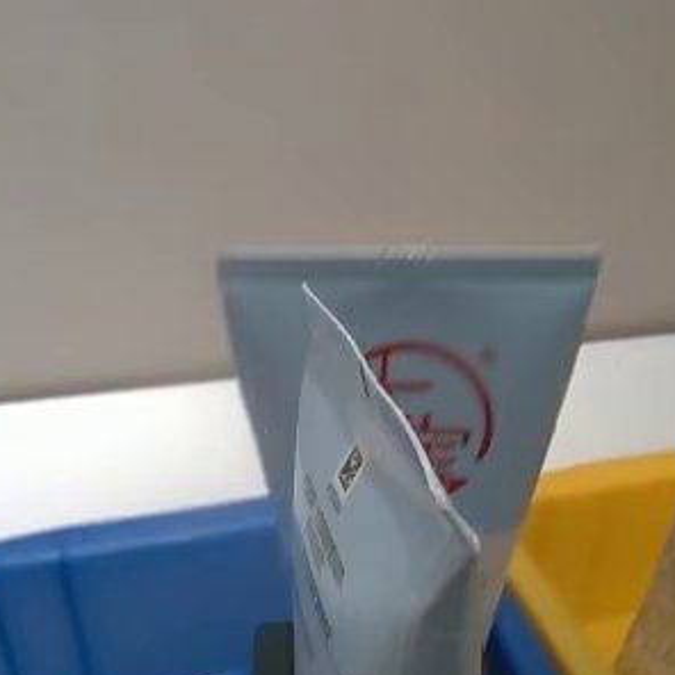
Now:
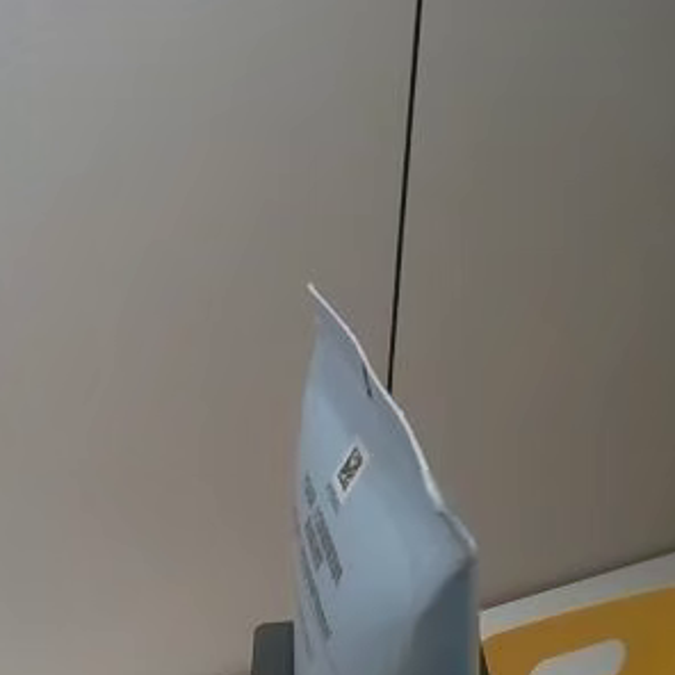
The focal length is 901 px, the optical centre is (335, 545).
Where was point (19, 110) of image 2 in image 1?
out of view
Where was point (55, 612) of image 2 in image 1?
[458, 198]
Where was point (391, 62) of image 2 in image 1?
out of view
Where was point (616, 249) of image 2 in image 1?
out of view
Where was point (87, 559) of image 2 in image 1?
[506, 132]
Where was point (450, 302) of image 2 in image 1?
out of view
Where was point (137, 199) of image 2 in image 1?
out of view
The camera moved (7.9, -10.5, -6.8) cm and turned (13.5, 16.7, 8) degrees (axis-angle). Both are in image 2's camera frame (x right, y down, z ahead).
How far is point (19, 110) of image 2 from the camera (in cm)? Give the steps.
In image 1: out of view, so can't triangulate
Depth by eye ≈ 42.4 cm
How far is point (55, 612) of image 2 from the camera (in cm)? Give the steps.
In image 1: (458, 198)
Lens distortion: small
Corrected for the turn = (458, 198) rotated by (-13.5, -16.7, -8) degrees = (161, 429)
Disparity in y = 429 − 612 = -183 px
Pixels from centre = 429 − 545 = -116 px
Depth = (focal length × move down − pixels from centre × move ahead) ÷ disparity = (901 × (-10.5) − (-116) × (-6.8)) ÷ (-183) = (-9460.5 − 788.8) ÷ (-183) = -10249.3 ÷ (-183) = 56.0 cm
